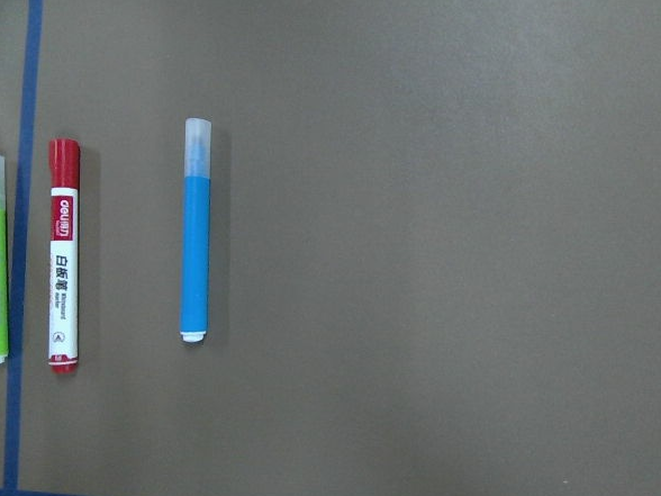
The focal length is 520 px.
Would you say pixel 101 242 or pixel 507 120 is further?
pixel 101 242

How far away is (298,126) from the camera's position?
318 mm

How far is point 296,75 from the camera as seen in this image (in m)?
0.320

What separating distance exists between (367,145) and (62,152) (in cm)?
19.0

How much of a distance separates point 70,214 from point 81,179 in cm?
2.6

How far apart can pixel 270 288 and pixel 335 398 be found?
0.076 metres

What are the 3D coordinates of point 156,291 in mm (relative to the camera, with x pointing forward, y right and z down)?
(324, -108, 27)

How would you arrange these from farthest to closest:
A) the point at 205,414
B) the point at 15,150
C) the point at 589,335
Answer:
the point at 15,150
the point at 205,414
the point at 589,335

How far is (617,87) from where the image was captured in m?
0.292

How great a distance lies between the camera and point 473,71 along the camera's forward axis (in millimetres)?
305

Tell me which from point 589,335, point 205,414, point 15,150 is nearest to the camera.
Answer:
point 589,335

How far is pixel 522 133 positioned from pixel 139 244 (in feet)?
0.791

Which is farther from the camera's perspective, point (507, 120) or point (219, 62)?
point (219, 62)

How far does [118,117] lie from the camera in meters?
0.335

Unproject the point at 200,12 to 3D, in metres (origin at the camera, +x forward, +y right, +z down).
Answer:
(0.331, -0.083, -0.150)

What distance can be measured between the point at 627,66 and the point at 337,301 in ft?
0.702

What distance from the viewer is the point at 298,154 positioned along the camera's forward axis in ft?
1.039

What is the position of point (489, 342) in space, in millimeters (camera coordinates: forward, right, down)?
(294, 91, 54)

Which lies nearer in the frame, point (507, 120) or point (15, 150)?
point (507, 120)

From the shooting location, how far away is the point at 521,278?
0.294 meters

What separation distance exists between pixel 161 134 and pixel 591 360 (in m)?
0.289

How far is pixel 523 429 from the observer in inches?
11.36

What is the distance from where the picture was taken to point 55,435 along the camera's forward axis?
327 mm
